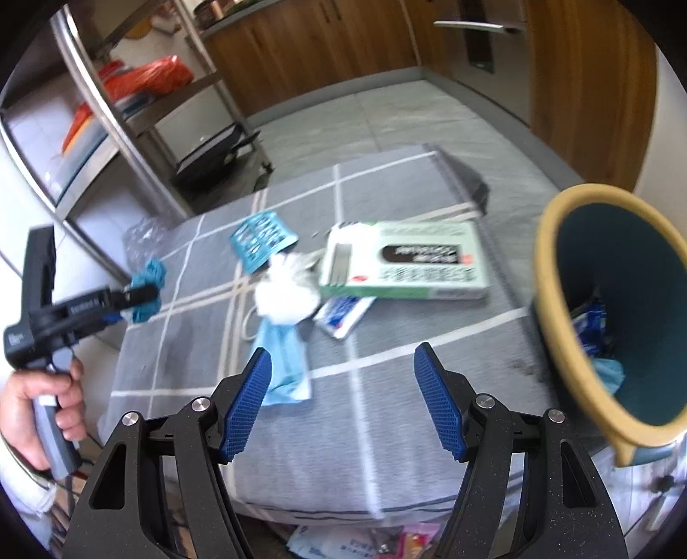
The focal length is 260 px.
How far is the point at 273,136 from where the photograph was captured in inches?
47.41

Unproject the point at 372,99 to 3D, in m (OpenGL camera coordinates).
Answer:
(0.147, 0.959, -1.132)

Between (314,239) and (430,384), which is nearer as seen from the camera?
(430,384)

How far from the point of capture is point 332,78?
1.204 meters

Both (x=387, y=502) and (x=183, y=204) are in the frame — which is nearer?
(x=387, y=502)

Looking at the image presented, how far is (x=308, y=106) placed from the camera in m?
1.343

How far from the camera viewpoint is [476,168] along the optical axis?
2.025 ft

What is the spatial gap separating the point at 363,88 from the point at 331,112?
0.332m

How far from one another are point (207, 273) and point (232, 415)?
29.2 centimetres

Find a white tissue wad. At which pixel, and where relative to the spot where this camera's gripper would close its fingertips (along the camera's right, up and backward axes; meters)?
(286, 290), offset (-0.046, 0.032, -0.069)

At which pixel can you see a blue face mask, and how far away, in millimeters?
(284, 366), 179 millimeters

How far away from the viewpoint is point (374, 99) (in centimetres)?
113.2

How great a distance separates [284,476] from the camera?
0.154 m

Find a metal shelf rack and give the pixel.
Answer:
[129, 125]

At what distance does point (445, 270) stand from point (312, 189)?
231 mm

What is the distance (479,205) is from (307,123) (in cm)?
110.5

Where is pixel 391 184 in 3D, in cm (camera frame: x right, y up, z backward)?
(5.6, 12.1, -30.1)

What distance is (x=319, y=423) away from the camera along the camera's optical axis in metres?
0.174

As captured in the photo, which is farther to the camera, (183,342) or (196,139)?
(196,139)

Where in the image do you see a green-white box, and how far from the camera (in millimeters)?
[404, 267], 195 millimeters

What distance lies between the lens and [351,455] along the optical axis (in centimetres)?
15.4
